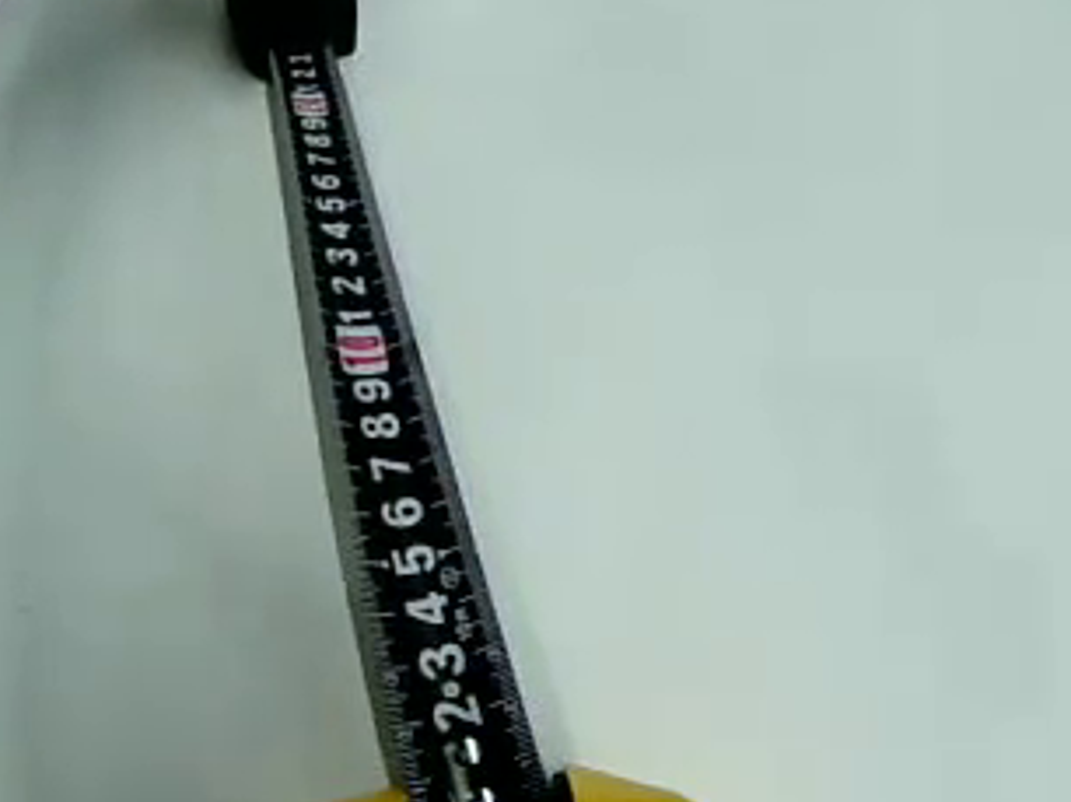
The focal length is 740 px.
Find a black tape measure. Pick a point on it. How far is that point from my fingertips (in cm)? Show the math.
Where the fingertips would meet: at (516, 780), depth ≈ 12.5 cm
Black tape measure: at (435, 660), depth ≈ 12.7 cm
Ahead = object depth − fingertip depth = 12.7 − 12.5 = 0.2 cm
Right of the fingertips ≈ -1.4 cm
Down from the fingertips ≈ -2.3 cm
Total distance = √(ahead² + right² + down²) = √(0.2² + (-1.4)² + (-2.3)²) = 2.7 cm
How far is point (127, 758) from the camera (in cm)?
13.2
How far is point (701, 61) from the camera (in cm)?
22.9
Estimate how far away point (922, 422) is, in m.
0.161
